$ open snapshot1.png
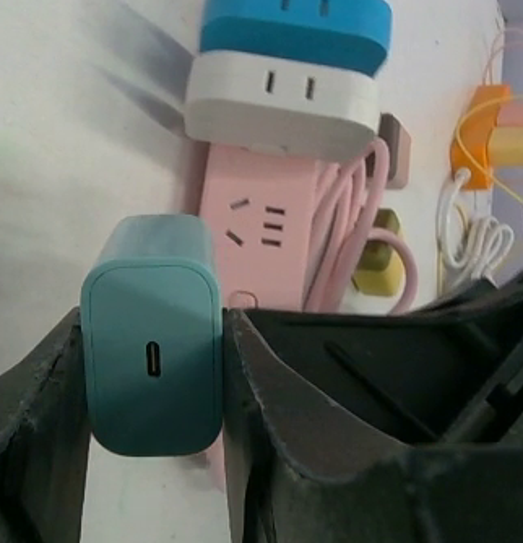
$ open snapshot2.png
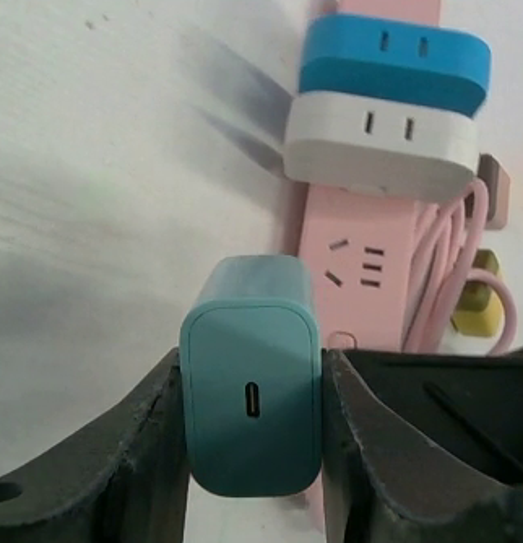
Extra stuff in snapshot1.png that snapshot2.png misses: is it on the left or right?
right

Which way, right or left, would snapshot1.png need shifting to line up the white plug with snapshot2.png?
right

